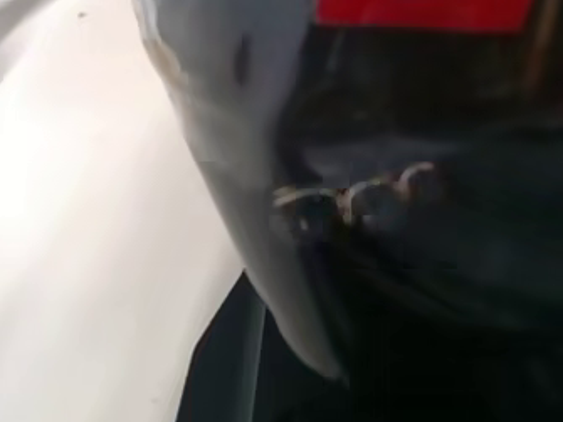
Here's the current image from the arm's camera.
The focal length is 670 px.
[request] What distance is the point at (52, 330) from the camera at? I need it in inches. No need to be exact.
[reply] about 7 inches
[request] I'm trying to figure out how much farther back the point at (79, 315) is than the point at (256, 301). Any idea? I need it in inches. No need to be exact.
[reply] about 4 inches
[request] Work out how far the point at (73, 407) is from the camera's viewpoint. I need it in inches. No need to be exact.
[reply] about 6 inches
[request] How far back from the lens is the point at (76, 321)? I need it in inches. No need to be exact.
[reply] about 7 inches
